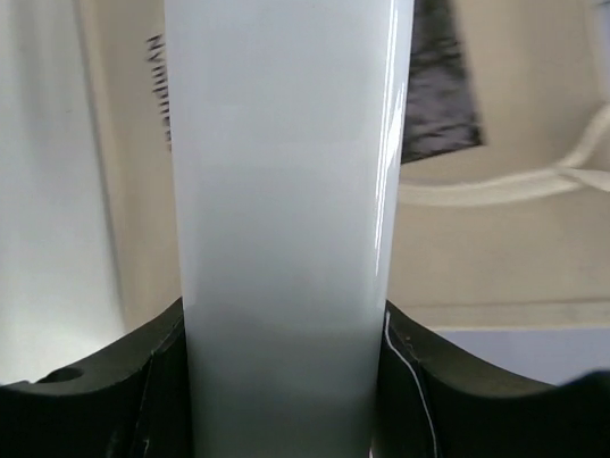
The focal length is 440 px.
(1) Please identify which of the spot at <130, 5> and the spot at <365, 138> is nearest the camera.
Solution: It looks like the spot at <365, 138> is nearer.
(2) How far is the spot at <130, 5> away from the spot at <365, 138>? A rough figure will do.
Solution: Somewhere around 0.30m.
(3) Does the spot at <217, 126> or the spot at <537, 13> sit farther from the camera?
Solution: The spot at <537, 13>, it's more distant.
(4) Which is nearer to the camera, would you say: the spot at <18, 249> or the spot at <101, 24>?
Solution: The spot at <18, 249> is closest.
(5) what's the real distance the spot at <101, 24> to the spot at <18, 249>
A rough figure will do.
Solution: ~0.17m
(6) Please tell me the depth of the spot at <508, 291> as seen from the camera. A rough figure will do.
Solution: I'd say 0.21m.
